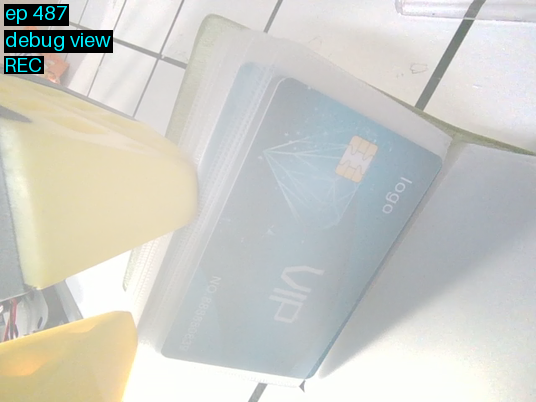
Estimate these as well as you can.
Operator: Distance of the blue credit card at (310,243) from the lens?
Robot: 0.093 meters
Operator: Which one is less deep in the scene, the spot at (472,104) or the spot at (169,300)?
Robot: the spot at (169,300)
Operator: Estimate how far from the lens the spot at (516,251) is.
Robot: 0.097 meters
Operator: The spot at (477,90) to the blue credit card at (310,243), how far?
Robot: 0.080 meters
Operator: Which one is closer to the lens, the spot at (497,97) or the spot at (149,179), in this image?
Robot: the spot at (149,179)
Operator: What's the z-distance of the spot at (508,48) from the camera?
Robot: 0.109 meters
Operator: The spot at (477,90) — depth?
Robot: 0.112 meters
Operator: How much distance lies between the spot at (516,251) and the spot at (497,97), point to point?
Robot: 0.050 meters
